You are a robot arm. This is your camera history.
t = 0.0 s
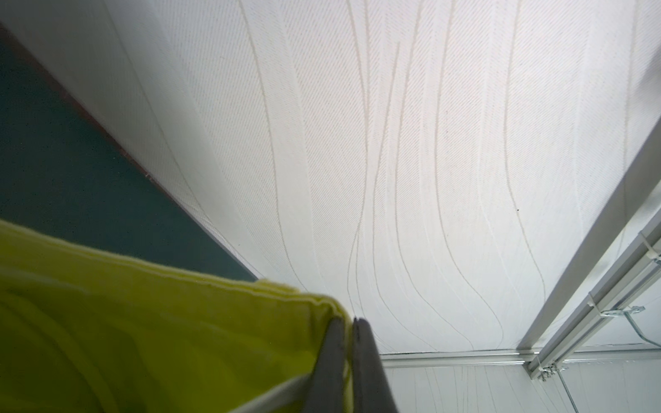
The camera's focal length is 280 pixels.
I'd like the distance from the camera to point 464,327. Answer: Roughly 67.0 cm from the viewpoint.
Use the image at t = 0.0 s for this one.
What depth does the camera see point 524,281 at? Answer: Around 48.4 cm.
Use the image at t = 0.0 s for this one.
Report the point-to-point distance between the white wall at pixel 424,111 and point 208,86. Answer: Straight line: 19.8 cm.
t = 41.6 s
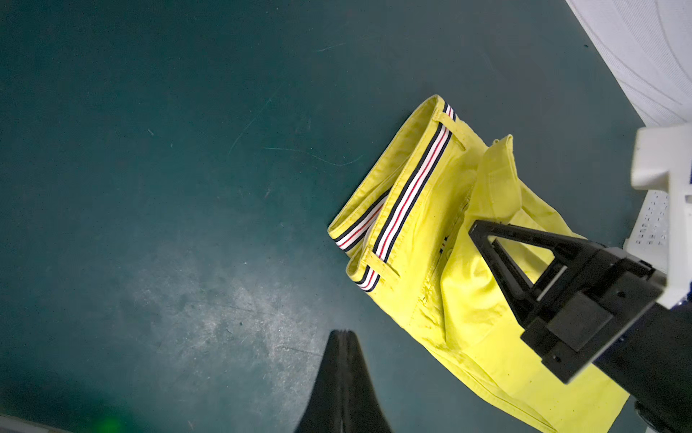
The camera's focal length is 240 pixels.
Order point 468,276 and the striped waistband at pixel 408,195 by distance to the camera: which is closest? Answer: That would be point 468,276.
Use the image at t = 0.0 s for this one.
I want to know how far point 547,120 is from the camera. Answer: 24.9 cm, roughly.
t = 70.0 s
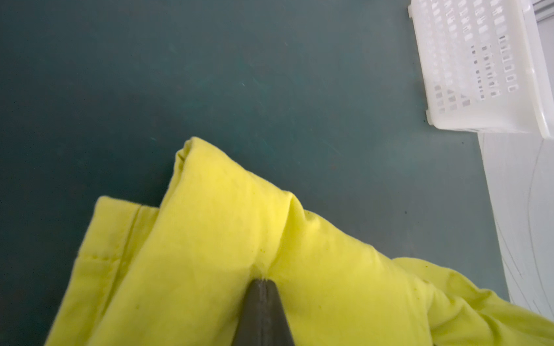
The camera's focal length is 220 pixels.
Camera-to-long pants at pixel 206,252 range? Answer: 8.7 cm.
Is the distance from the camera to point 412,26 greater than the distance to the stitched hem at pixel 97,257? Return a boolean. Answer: true
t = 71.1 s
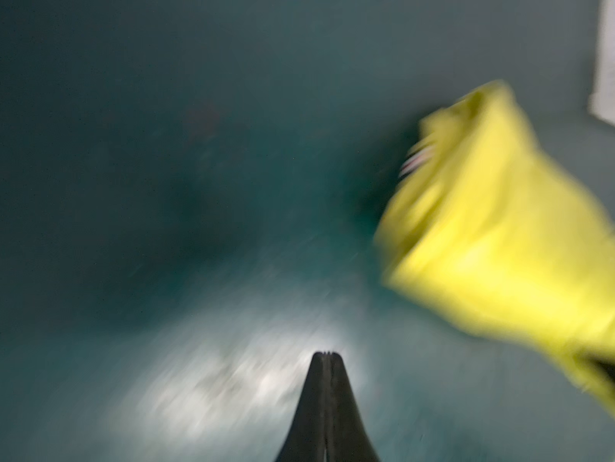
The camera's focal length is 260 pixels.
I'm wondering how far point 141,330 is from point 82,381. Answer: My estimate is 2.5 cm.
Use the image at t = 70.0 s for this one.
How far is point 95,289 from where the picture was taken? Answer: I'd estimate 7.3 cm.
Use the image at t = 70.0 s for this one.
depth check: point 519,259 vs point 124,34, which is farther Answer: I'd go with point 519,259.
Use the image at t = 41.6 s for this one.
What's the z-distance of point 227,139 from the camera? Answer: I'd estimate 22.8 cm.
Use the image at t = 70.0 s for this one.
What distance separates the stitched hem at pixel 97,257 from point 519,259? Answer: Around 77.4 cm, point to point.
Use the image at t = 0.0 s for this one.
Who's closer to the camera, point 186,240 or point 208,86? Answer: point 208,86
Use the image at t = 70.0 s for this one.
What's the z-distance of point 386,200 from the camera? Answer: Around 21.8 cm.
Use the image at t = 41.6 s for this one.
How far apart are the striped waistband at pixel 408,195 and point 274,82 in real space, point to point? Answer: Close to 17.0 cm.
